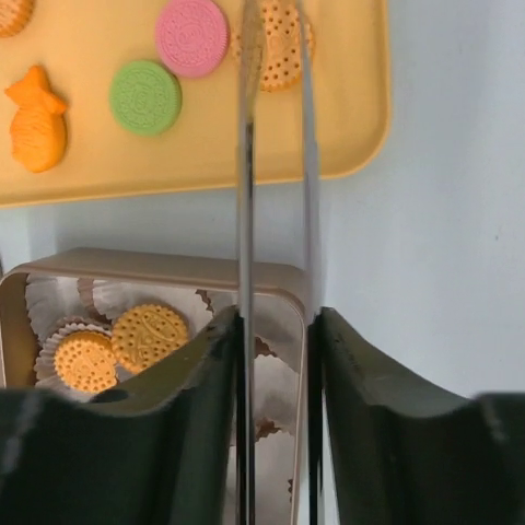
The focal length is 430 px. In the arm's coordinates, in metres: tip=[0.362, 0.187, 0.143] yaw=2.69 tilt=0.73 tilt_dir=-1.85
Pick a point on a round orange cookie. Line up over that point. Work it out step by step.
Round orange cookie: at (280, 45)
Spot straight below the gripper: (312, 257)
Offset right in the picture ~ -0.017 m
Offset up in the picture ~ 0.123 m
Picture right, in the arm's axes = (cos(yaw), sin(yaw)) = (cos(2.69), sin(2.69)) = (-0.900, 0.436)
Picture up, in the arm's axes = (-sin(yaw), cos(yaw)) = (-0.436, -0.900)
Move = offset right * picture right + offset up * picture up = -0.017 * (-0.900, 0.436) + 0.123 * (-0.436, -0.900) = (-0.038, -0.118) m
Goal = tip + move = (0.362, 0.187) + (-0.038, -0.118) = (0.324, 0.069) m
Length of the move = sqrt((-0.038)**2 + (-0.118)**2) = 0.124 m
Lined up before moving (within 0.02 m)? 0.124 >= 0.02, so no
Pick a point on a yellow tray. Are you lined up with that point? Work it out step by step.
Yellow tray: at (354, 131)
Spot straight below the gripper: (312, 257)
Offset right in the picture ~ 0.025 m
Offset up in the picture ~ 0.077 m
Picture right, in the arm's axes = (cos(yaw), sin(yaw)) = (cos(2.69), sin(2.69)) = (-0.900, 0.436)
Picture up, in the arm's axes = (-sin(yaw), cos(yaw)) = (-0.436, -0.900)
Move = offset right * picture right + offset up * picture up = 0.025 * (-0.900, 0.436) + 0.077 * (-0.436, -0.900) = (-0.056, -0.058) m
Goal = tip + move = (0.362, 0.187) + (-0.056, -0.058) = (0.306, 0.129) m
Length of the move = sqrt((-0.056)**2 + (-0.058)**2) = 0.081 m
Lined up (within 0.02 m)? 0.081 >= 0.02, so no
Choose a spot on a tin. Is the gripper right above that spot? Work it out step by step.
Tin: at (148, 264)
Spot straight below the gripper: (312, 257)
Offset right in the picture ~ -0.098 m
Offset up in the picture ~ -0.001 m
Picture right, in the arm's axes = (cos(yaw), sin(yaw)) = (cos(2.69), sin(2.69)) = (-0.900, 0.436)
Picture up, in the arm's axes = (-sin(yaw), cos(yaw)) = (-0.436, -0.900)
Move = offset right * picture right + offset up * picture up = -0.098 * (-0.900, 0.436) + (-0.001) * (-0.436, -0.900) = (0.089, -0.042) m
Goal = tip + move = (0.362, 0.187) + (0.089, -0.042) = (0.451, 0.145) m
Length of the move = sqrt(0.089**2 + (-0.042)**2) = 0.098 m
Lined up (within 0.02 m)? 0.098 >= 0.02, so no
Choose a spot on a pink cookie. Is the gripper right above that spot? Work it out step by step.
Pink cookie: at (191, 36)
Spot straight below the gripper: (312, 257)
Offset right in the picture ~ -0.070 m
Offset up in the picture ~ 0.131 m
Picture right, in the arm's axes = (cos(yaw), sin(yaw)) = (cos(2.69), sin(2.69)) = (-0.900, 0.436)
Picture up, in the arm's axes = (-sin(yaw), cos(yaw)) = (-0.436, -0.900)
Move = offset right * picture right + offset up * picture up = -0.070 * (-0.900, 0.436) + 0.131 * (-0.436, -0.900) = (0.006, -0.148) m
Goal = tip + move = (0.362, 0.187) + (0.006, -0.148) = (0.368, 0.039) m
Length of the move = sqrt(0.006**2 + (-0.148)**2) = 0.148 m
Lined up (within 0.02 m)? 0.148 >= 0.02, so no
